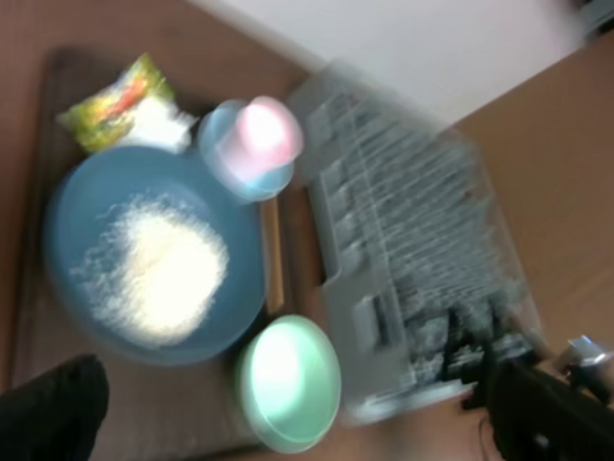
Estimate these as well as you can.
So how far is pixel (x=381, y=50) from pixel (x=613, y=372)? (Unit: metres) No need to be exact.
0.77 meters

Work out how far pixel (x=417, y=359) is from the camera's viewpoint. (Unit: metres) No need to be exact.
0.59 meters

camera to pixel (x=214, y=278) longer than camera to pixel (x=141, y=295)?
Yes

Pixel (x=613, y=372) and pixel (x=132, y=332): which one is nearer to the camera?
Pixel (x=132, y=332)

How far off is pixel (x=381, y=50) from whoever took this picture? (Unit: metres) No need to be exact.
0.79 meters

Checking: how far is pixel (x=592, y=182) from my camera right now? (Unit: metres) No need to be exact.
0.89 meters

